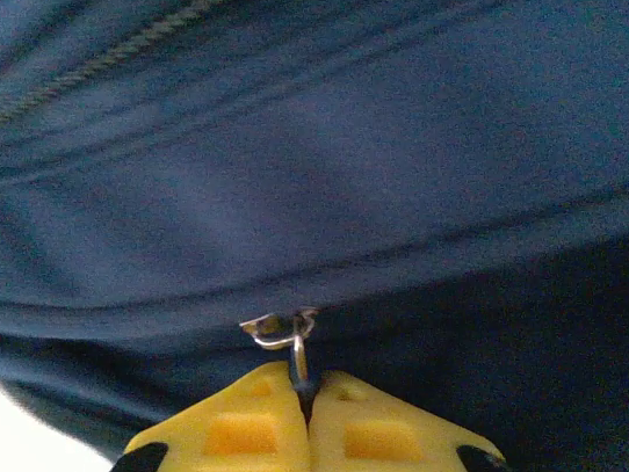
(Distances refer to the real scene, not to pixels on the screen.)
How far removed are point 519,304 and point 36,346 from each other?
108 millimetres

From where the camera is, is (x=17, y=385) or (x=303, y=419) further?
(x=17, y=385)

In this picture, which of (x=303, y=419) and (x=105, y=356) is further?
(x=105, y=356)

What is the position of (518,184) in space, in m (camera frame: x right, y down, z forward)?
(0.033, -0.008, 0.073)

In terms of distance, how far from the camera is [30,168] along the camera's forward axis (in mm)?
89

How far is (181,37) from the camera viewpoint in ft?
0.24

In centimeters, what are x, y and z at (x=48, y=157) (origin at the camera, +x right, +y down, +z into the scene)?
(-5.2, -1.5, 8.7)

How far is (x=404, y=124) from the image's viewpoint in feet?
0.23

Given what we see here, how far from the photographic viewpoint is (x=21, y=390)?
0.360ft

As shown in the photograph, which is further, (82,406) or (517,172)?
(82,406)

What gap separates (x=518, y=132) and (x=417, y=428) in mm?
48

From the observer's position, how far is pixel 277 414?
72 mm

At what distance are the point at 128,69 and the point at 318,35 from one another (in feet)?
0.11

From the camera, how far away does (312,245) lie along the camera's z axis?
0.08m

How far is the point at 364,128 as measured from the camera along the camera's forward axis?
0.238ft

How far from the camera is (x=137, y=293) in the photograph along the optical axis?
90 millimetres

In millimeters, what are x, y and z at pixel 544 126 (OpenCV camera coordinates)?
(35, -17, 70)

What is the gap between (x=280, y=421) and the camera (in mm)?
70

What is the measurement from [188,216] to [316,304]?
29 mm

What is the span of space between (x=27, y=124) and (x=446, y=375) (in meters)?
0.10

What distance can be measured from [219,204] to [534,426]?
0.247ft
